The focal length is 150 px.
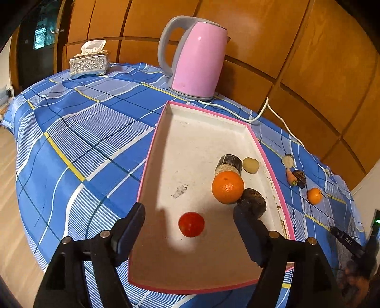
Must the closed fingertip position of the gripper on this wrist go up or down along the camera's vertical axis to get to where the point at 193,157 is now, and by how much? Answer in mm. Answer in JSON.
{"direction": "up", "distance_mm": 47}

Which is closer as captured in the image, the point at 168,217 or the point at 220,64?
the point at 168,217

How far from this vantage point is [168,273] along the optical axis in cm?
10.7

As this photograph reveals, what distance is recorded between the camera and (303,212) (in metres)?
0.219

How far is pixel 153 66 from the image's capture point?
1.773 feet

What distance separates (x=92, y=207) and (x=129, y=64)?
72.1 cm

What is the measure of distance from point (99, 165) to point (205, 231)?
15.3 centimetres

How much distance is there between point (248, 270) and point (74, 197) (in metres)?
0.219

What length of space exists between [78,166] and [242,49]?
0.579 metres

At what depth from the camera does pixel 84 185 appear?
5.57 inches

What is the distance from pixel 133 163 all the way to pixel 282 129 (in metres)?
0.517

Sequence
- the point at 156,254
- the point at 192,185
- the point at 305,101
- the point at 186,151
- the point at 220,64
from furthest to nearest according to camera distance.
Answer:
1. the point at 305,101
2. the point at 220,64
3. the point at 186,151
4. the point at 192,185
5. the point at 156,254

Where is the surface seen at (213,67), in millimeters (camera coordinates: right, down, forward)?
(67, -262, 324)

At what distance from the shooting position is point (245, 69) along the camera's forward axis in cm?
41.9

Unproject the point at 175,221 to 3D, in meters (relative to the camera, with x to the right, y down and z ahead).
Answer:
(-0.014, 0.060, 0.147)

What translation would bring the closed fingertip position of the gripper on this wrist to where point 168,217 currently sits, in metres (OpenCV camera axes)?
(-0.021, 0.021, 0.018)

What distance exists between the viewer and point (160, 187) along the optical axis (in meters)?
0.171

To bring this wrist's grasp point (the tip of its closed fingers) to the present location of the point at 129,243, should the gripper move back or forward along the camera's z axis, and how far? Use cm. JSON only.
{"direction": "back", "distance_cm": 5.7}

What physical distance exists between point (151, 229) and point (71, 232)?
11.6 cm

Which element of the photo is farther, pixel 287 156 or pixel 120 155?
pixel 287 156

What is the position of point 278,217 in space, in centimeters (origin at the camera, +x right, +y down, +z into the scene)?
(12.7, 7.4, 16.9)

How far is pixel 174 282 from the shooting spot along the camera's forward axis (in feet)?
0.334

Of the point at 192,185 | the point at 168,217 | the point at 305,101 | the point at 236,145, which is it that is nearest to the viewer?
the point at 168,217

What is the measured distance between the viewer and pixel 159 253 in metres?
0.119

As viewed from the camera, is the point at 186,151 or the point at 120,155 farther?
the point at 186,151

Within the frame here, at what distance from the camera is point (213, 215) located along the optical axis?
0.163 meters

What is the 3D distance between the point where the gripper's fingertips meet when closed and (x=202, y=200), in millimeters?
47
